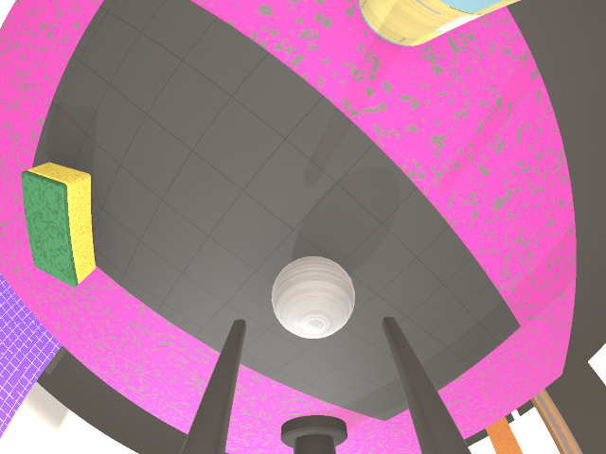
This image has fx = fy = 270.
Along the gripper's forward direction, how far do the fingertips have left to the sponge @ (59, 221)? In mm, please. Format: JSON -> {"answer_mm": 20}
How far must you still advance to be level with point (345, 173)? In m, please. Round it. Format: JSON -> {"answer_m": 0.05}
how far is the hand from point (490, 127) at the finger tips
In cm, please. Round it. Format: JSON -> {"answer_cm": 18}
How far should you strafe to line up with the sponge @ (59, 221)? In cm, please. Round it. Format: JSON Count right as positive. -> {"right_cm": -18}
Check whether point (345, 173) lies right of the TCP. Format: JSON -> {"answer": true}
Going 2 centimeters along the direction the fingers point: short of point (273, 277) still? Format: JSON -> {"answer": true}
